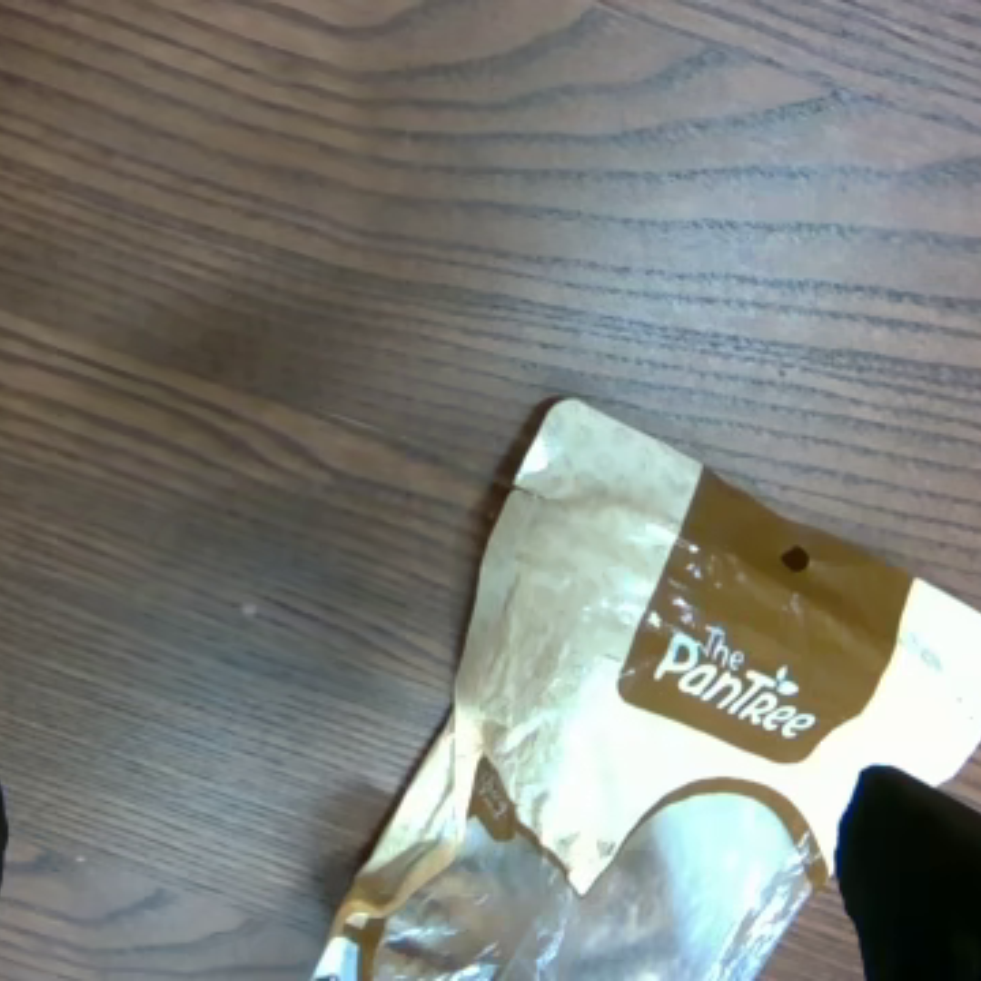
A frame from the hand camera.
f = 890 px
> L/R offset to the tan-and-brown paper pouch at (712,663) from the tips? Measure in cm. Tell me briefly.
Something like 7.8 cm to the right.
> Work out how far the tan-and-brown paper pouch at (712,663) is from the camera's viewpoint. Measure in cm. Tell me briefly.
I'd say 22.6 cm.
